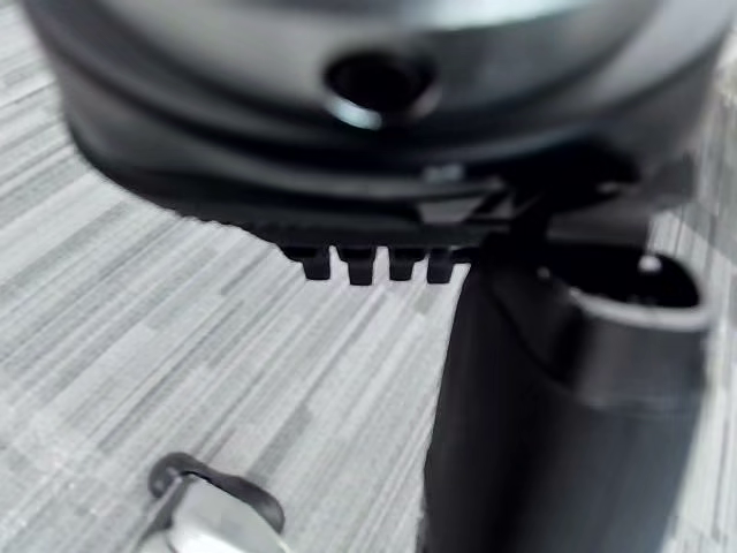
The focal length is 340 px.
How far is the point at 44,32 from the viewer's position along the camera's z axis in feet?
0.126

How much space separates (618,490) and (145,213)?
0.691 m

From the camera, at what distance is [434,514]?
0.068m

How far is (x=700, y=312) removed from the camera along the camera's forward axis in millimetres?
41

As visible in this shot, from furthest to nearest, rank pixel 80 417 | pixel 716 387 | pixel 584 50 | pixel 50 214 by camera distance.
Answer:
1. pixel 716 387
2. pixel 50 214
3. pixel 80 417
4. pixel 584 50

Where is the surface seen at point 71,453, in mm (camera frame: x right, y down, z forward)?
(-404, 197, 443)

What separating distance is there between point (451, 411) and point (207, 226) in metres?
0.626

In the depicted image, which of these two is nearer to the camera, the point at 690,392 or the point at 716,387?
the point at 690,392

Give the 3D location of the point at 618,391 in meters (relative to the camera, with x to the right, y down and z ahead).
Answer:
(0.029, 0.011, 0.043)

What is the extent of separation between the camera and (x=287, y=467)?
50.6 centimetres

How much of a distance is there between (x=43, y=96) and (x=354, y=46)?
889 millimetres

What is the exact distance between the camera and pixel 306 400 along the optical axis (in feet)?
1.772

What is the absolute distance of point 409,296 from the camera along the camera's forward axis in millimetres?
648

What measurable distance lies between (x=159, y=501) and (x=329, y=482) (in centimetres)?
22.2

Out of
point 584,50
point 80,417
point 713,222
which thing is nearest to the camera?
point 584,50

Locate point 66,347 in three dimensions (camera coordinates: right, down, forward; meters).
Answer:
(-0.443, 0.065, 0.478)

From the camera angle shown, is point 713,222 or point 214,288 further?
point 713,222

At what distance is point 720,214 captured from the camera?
3.337 feet

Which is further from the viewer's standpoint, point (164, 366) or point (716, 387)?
point (716, 387)

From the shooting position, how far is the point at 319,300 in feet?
1.959

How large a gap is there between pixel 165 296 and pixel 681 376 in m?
0.617

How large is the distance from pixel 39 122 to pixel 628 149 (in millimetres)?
872

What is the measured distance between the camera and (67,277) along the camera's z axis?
0.508 metres
